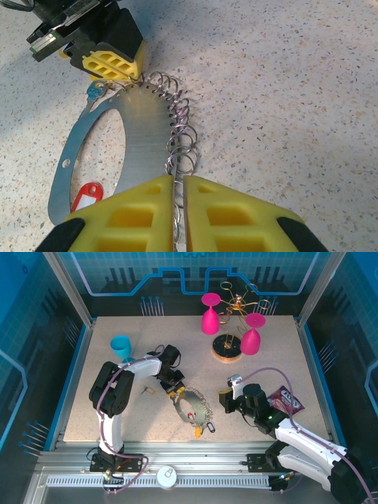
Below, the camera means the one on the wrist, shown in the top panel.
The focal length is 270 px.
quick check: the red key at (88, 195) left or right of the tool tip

Hmm, left.

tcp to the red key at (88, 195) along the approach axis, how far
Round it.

11 cm more.

